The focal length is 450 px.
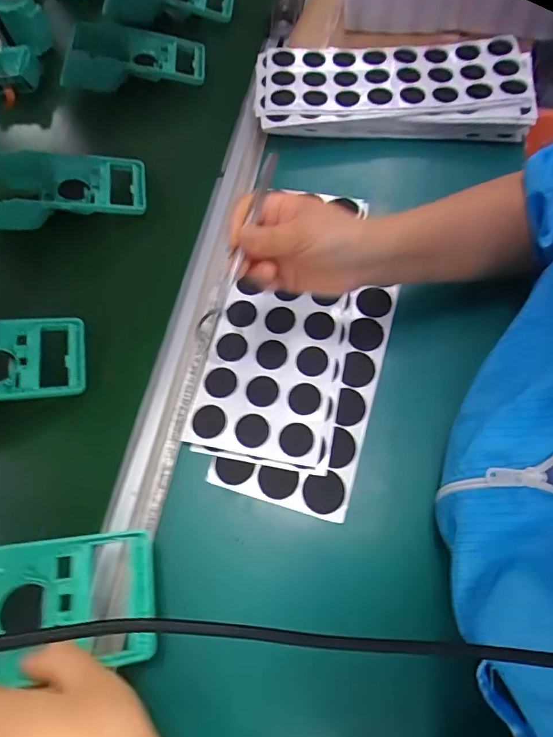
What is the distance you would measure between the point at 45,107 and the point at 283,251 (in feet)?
1.774

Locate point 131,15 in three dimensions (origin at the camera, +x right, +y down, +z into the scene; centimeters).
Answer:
(-22.2, -54.1, 68.5)

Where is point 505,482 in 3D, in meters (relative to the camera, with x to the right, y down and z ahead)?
(0.129, 0.064, 0.255)

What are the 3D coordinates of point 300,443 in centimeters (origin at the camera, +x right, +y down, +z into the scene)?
(2.0, 6.2, 37.6)

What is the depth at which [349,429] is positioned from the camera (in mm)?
384

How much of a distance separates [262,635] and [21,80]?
73.8cm

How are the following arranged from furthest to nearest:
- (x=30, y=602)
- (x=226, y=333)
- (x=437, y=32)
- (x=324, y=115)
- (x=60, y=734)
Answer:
(x=437, y=32), (x=324, y=115), (x=226, y=333), (x=30, y=602), (x=60, y=734)

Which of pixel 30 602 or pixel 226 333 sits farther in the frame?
pixel 226 333

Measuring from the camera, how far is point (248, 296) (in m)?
0.441

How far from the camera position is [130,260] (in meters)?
0.579

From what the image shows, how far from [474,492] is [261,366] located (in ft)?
0.671

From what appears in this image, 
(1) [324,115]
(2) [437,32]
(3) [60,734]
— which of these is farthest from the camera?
(2) [437,32]

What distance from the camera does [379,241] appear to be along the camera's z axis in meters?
0.336

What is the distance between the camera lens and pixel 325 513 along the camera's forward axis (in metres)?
0.357

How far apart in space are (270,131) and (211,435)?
1.216 feet

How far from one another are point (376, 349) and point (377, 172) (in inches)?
9.43

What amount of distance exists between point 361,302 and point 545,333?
0.597 feet

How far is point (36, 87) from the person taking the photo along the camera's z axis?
0.624 m

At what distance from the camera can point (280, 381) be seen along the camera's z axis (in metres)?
0.401

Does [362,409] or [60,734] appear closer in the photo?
[60,734]

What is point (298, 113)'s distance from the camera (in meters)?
0.514

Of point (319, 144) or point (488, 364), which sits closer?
point (488, 364)

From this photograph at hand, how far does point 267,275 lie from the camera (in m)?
0.337
